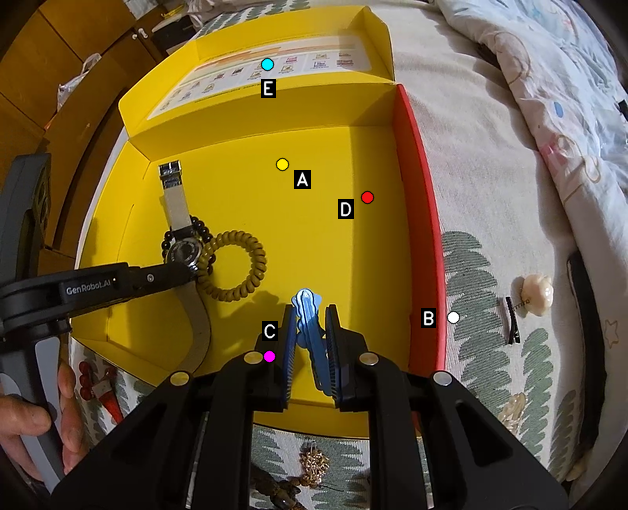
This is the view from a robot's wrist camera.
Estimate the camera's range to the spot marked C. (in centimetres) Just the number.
7.7
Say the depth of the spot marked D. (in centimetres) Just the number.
18.7
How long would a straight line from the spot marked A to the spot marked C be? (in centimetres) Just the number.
18.1
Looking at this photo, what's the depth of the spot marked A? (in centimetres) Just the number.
21.5
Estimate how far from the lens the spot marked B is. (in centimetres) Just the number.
14.9
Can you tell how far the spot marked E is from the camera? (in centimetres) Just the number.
22.4
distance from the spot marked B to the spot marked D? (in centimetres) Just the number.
11.4
